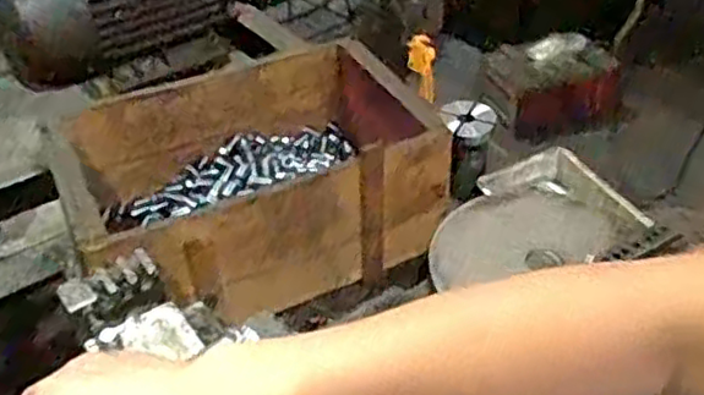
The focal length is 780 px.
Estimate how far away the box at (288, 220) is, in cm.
82.7
